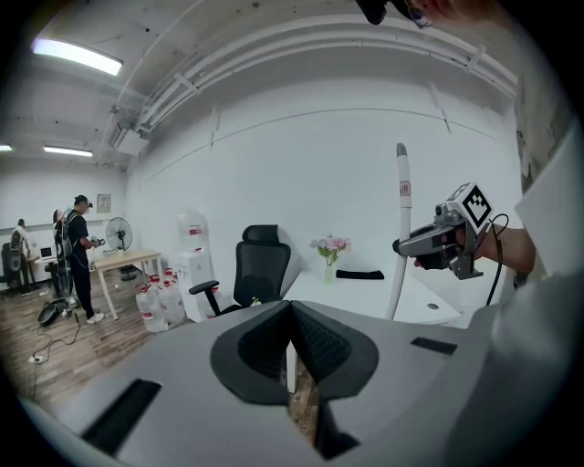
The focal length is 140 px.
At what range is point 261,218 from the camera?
1249 millimetres

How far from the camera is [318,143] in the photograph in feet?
3.346

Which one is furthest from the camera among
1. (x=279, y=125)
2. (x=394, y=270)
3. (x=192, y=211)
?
(x=192, y=211)

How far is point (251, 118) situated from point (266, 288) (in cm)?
169.7

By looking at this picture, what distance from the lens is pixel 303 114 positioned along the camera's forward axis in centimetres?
102.3

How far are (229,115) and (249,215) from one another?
50.63 inches

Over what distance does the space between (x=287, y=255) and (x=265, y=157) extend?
91.9cm

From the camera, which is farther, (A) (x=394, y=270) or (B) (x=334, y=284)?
(A) (x=394, y=270)

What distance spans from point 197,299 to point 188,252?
547mm

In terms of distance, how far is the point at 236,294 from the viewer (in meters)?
1.153

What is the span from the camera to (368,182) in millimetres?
939

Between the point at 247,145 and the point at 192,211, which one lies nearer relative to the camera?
the point at 247,145

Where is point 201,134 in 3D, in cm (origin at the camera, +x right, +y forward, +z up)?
(-118.2, 142.2, 134.3)

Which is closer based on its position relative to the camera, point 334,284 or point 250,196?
point 334,284

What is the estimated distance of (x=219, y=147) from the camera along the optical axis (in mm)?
1334

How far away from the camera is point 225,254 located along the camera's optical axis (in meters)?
1.434

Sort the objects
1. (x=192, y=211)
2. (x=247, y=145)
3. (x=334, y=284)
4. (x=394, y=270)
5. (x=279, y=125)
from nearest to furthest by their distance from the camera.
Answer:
(x=334, y=284)
(x=394, y=270)
(x=279, y=125)
(x=247, y=145)
(x=192, y=211)

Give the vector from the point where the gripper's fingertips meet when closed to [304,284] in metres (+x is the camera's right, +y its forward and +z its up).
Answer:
(0.093, 0.792, -0.285)

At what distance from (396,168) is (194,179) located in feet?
7.063

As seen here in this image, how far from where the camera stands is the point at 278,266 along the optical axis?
106.9cm

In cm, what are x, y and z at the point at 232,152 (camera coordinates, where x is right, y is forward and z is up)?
(-60.9, 128.5, 87.3)

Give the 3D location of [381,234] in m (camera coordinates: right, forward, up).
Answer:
(0.714, 0.950, -0.004)

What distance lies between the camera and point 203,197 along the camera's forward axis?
1470 mm

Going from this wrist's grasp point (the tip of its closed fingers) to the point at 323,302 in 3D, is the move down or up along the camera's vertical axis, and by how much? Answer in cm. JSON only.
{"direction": "down", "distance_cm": 30.4}

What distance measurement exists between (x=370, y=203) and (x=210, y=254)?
1723 millimetres

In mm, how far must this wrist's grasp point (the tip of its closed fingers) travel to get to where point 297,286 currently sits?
809

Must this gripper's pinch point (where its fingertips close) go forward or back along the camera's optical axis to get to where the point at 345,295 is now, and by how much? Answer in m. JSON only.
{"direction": "forward", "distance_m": 0.617}
